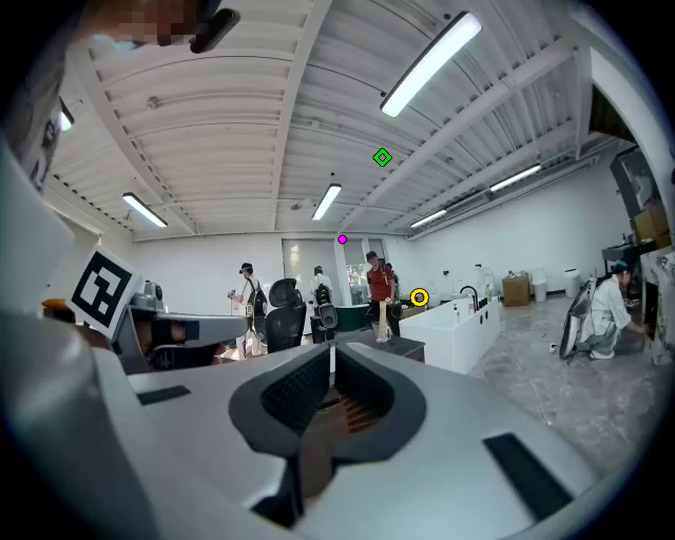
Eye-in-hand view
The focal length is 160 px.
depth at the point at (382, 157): 2.12 m
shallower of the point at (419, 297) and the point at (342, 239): the point at (419, 297)
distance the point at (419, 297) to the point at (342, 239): 2.70 m
